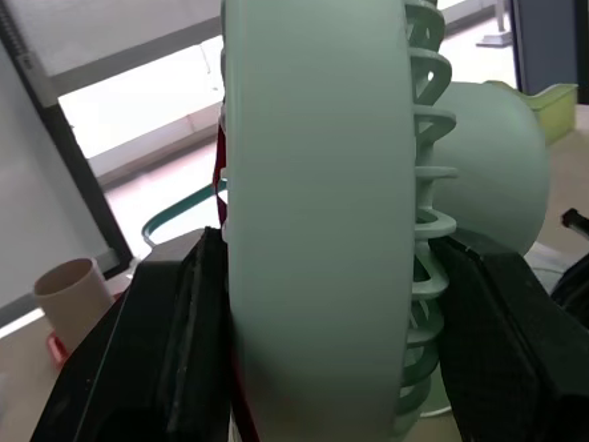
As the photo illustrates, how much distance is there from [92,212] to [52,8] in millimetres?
302

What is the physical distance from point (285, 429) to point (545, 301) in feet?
0.136

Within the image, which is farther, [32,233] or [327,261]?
[32,233]

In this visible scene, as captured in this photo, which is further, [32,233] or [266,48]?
[32,233]

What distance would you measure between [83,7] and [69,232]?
33.7 cm

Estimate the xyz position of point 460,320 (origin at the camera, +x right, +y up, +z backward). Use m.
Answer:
(0.025, -0.015, -0.078)

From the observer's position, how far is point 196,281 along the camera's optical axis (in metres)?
0.072

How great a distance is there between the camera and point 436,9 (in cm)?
8.2

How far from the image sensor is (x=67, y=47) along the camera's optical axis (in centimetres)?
75.5

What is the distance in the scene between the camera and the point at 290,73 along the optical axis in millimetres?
67

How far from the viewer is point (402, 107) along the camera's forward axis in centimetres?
6.7

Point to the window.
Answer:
(132, 89)

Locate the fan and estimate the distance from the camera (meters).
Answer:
(317, 184), 0.066 meters

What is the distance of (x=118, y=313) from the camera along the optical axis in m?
0.066

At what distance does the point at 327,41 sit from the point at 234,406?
0.051 m

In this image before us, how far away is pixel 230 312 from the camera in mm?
70

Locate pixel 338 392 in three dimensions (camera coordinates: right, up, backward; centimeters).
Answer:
(0.6, -2.4, -7.5)

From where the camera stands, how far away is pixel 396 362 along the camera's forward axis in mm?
73
